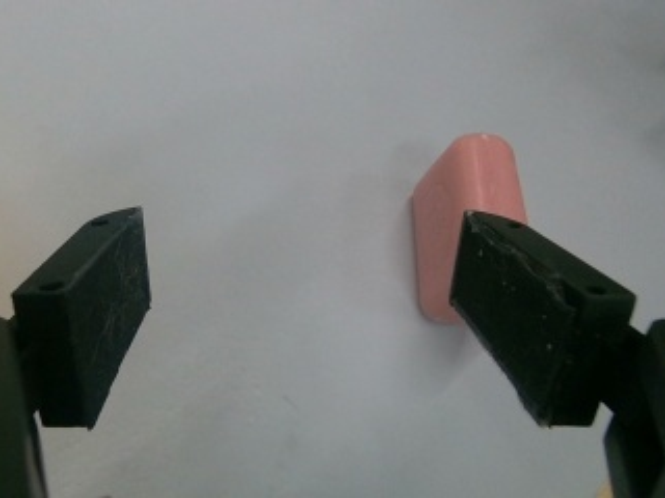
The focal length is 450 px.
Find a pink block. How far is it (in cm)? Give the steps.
Pixel: (468, 181)
Edge pixels: (418, 285), (509, 146)
Size in the image = √((509 - 418)² + (285 - 146)²) = 166 px
Actual size ≈ 7.4 cm
Distance = focal length × actual size / size in the image = 450 × 7.4 / 166 = 20.1 cm
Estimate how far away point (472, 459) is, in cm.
18.9
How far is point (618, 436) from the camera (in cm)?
6.9
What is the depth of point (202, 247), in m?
0.213
